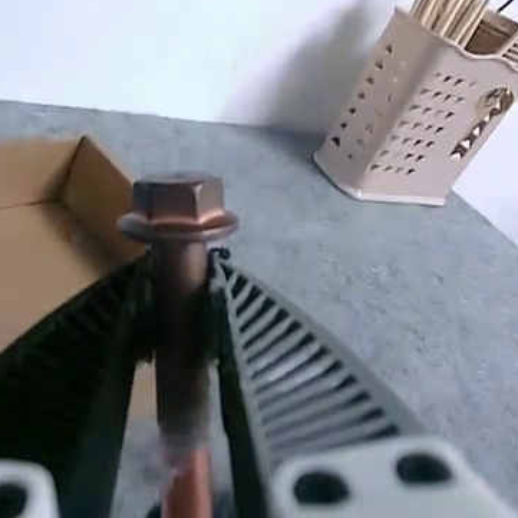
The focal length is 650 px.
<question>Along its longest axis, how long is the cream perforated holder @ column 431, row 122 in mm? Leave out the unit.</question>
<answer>223</answer>
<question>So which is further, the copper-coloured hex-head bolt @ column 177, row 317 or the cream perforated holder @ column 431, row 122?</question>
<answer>cream perforated holder</answer>
